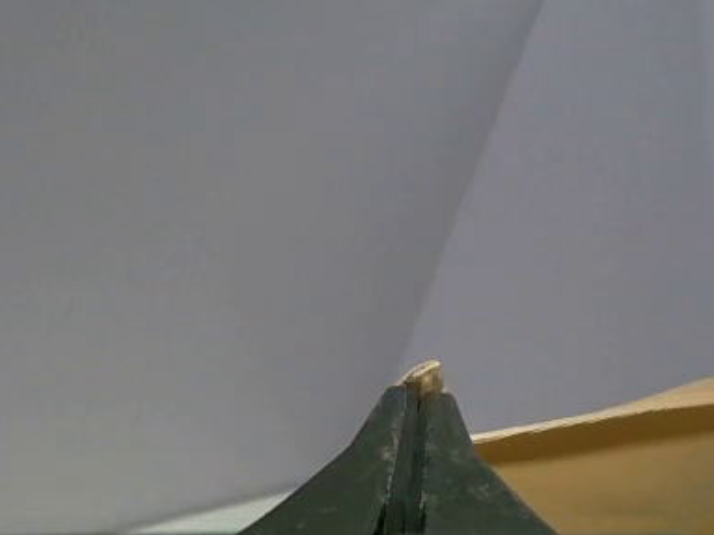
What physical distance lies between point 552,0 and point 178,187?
62.2 centimetres

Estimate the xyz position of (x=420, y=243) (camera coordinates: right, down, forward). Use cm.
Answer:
(9.6, -3.5, 108.7)

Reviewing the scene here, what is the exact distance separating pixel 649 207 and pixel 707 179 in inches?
3.19

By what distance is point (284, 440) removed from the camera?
1.085m

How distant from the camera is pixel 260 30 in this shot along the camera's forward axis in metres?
0.778

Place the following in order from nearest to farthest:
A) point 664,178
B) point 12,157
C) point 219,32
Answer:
1. point 12,157
2. point 219,32
3. point 664,178

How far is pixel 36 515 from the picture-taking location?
0.860m

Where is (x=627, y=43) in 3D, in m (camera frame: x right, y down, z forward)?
(0.370, -0.307, 0.982)

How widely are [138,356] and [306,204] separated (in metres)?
0.264

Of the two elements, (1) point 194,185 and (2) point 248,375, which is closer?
(1) point 194,185

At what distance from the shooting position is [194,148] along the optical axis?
2.575 feet

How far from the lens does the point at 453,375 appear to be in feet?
3.677

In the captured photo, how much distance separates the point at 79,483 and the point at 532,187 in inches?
28.04

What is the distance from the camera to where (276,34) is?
79.3 cm

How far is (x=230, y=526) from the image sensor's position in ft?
3.300

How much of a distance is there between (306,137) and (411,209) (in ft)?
0.753

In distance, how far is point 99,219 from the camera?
2.475 feet

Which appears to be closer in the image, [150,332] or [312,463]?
[150,332]

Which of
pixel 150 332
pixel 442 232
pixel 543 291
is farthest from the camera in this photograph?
pixel 442 232

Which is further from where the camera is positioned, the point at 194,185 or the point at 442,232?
the point at 442,232

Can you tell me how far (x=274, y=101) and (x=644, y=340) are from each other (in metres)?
0.548

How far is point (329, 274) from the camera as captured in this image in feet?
3.252

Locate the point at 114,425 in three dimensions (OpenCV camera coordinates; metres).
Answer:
(-0.279, 0.185, 0.875)
